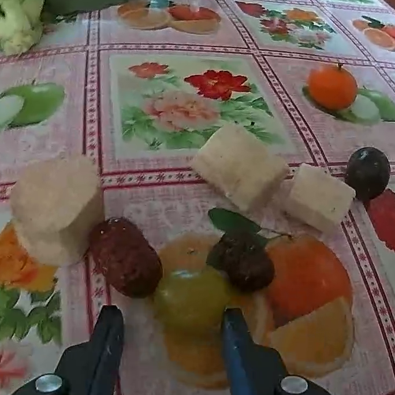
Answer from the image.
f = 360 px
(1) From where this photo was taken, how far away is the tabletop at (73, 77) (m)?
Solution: 0.203 m.
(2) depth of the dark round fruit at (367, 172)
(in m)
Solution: 0.158 m.
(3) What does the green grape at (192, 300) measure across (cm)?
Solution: 2.7 cm.
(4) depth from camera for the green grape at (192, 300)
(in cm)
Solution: 11.8 cm.
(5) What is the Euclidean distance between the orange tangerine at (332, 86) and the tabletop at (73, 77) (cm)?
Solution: 16.3 cm.
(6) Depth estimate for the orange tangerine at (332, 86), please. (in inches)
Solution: 7.7 in.
